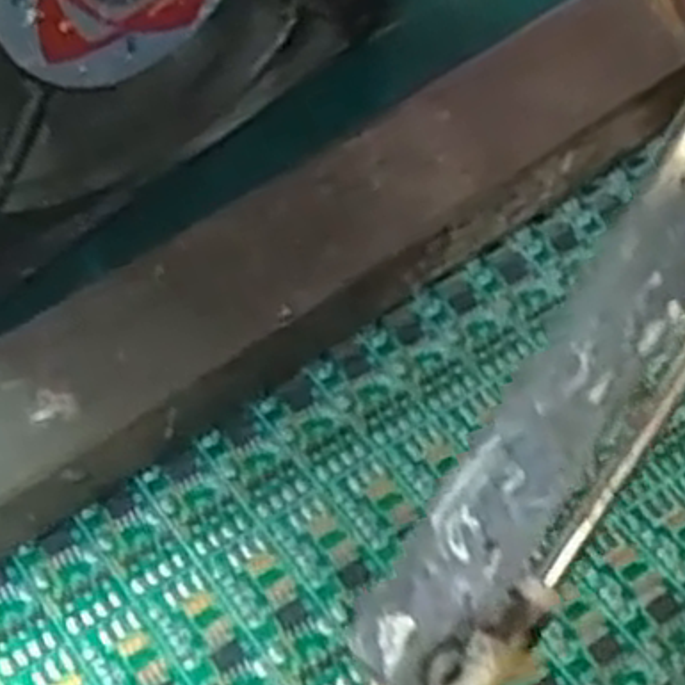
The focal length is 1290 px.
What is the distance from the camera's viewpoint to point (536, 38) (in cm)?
25.8

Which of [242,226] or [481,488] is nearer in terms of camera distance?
[481,488]

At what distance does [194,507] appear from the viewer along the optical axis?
213mm

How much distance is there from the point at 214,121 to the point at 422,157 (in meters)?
0.047

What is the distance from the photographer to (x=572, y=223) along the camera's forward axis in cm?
24.9

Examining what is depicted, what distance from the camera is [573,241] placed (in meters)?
0.246

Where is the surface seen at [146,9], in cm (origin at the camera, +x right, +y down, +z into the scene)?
(-3.3, -5.6, 22.1)

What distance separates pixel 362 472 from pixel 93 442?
4.6cm

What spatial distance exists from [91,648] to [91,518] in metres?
0.023

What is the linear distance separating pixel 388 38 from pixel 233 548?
124 millimetres

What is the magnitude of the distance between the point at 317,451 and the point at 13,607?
2.23 inches

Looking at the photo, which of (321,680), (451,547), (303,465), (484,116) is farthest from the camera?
(484,116)

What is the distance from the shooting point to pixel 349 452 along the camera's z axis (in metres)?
0.219

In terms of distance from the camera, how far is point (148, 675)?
196 millimetres

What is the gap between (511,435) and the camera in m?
0.143

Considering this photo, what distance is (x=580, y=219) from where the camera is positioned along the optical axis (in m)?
0.249

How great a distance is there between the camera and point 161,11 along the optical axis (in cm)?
22.3

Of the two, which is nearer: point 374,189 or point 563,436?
point 563,436

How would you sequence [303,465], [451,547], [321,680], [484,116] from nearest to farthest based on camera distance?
1. [451,547]
2. [321,680]
3. [303,465]
4. [484,116]

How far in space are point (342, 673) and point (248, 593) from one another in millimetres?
20

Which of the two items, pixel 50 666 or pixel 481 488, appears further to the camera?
pixel 50 666

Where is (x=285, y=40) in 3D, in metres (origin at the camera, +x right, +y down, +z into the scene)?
(-0.012, -0.060, 0.262)

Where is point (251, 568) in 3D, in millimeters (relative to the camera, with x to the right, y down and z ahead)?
(-15, 37, 207)
